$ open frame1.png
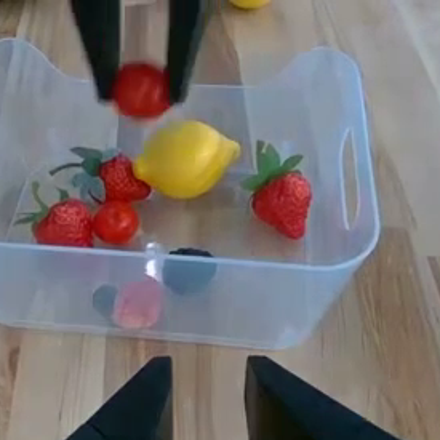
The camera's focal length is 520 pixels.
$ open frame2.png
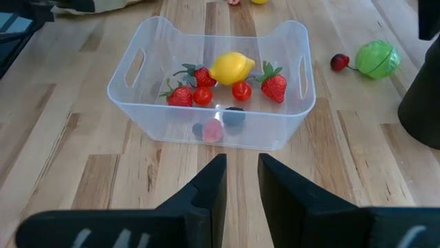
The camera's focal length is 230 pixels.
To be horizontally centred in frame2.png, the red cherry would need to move left.
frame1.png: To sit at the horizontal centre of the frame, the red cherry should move right.
